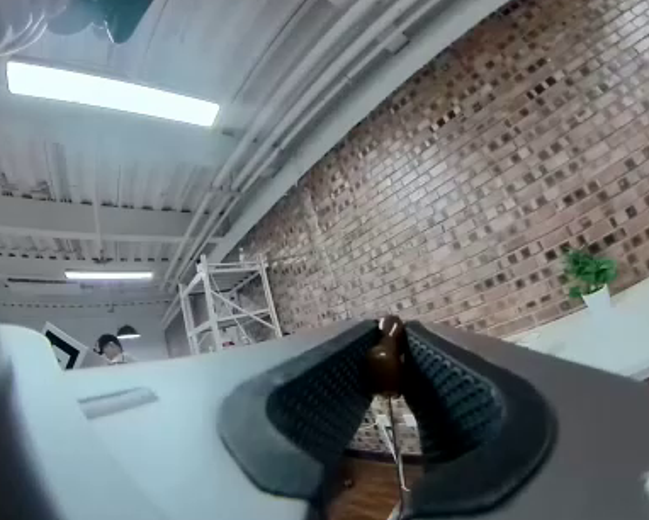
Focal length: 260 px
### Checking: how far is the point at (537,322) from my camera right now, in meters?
0.938

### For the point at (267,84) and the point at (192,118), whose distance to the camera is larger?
point at (267,84)

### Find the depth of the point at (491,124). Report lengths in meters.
0.974

